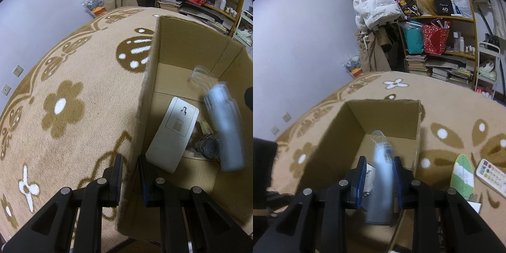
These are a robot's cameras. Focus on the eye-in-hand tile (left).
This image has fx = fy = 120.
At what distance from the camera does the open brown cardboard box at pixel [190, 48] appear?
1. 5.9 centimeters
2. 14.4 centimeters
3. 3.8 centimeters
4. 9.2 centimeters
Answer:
2
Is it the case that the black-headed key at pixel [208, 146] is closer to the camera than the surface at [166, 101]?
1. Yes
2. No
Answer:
1
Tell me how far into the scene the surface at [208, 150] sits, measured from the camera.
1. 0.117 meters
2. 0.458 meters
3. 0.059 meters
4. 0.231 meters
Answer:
1
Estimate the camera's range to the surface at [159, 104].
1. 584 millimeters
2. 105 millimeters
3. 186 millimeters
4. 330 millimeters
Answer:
3
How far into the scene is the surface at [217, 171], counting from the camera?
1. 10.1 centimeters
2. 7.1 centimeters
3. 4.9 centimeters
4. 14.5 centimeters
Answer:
4
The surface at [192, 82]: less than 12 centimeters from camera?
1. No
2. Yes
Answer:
1
